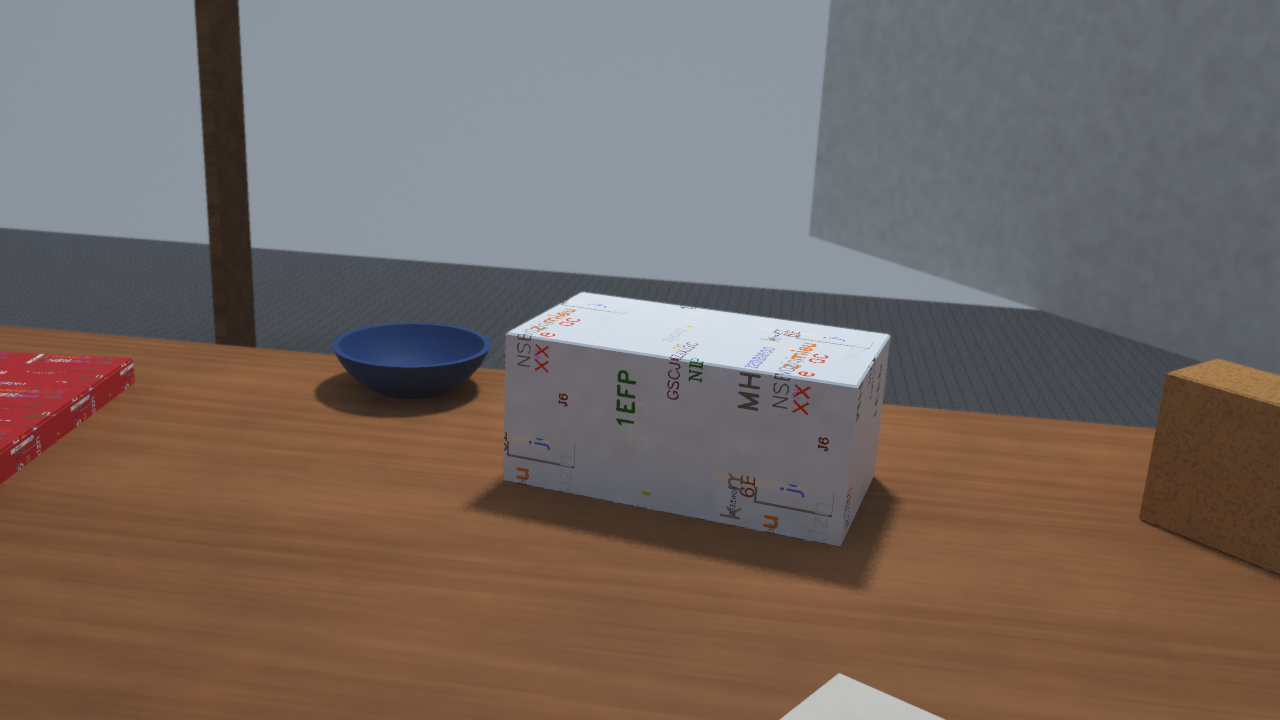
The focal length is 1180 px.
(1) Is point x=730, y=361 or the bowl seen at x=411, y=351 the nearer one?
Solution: Looking at point x=730, y=361 and the bowl seen at x=411, y=351, what sits nearer the lens is point x=730, y=361.
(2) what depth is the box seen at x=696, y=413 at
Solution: The box seen at x=696, y=413 lies at roughly 0.441 m from the camera.
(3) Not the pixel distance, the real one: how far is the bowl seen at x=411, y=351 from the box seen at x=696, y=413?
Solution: Measured in 3D, the distance from the bowl seen at x=411, y=351 to the box seen at x=696, y=413 is 0.219 m.
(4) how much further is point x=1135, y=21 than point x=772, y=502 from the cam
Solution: Relative to the camera, point x=1135, y=21 is deeper than point x=772, y=502 by 3.681 m.
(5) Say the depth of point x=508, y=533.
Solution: The estimated depth of point x=508, y=533 from the camera is 0.434 m.
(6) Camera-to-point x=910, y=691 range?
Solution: In this image, the depth of point x=910, y=691 is roughly 0.346 m.
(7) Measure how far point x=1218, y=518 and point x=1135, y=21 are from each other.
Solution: The direct distance between point x=1218, y=518 and point x=1135, y=21 works out to 4.166 m.
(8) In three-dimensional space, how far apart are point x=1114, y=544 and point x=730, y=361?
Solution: The estimated distance from point x=730, y=361 to point x=1114, y=544 is 0.164 m.
